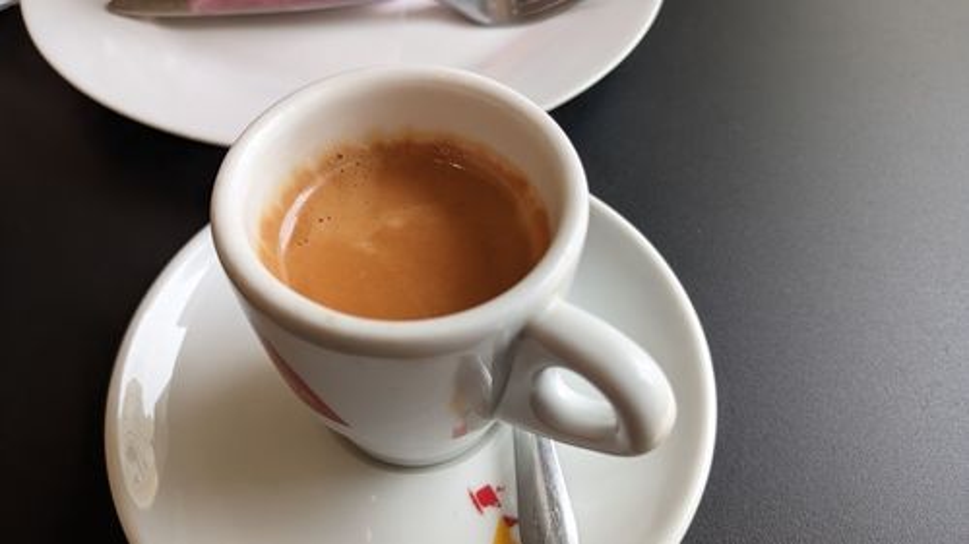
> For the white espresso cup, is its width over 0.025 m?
Yes.
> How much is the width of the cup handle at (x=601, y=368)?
Roughly 0.028 m.
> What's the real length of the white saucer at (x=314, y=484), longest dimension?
Roughly 0.113 m.
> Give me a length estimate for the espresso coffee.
Roughly 0.055 m.
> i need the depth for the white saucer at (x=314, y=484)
Roughly 0.238 m.
